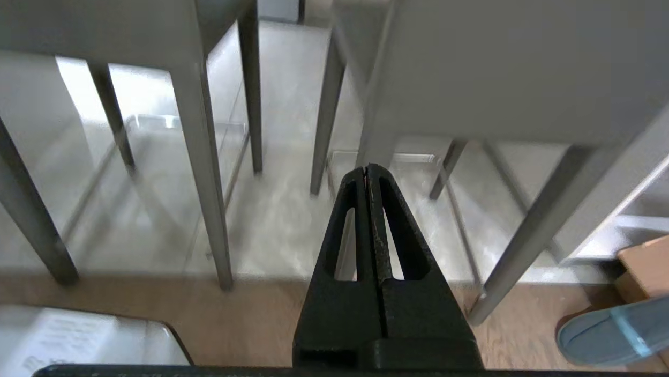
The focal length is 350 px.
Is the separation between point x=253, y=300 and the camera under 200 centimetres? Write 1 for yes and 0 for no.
1

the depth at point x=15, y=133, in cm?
96.0

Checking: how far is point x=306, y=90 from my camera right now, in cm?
156.1

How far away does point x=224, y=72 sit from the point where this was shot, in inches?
63.1

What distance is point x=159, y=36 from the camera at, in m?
0.434

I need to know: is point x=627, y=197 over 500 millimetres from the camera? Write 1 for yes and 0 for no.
1

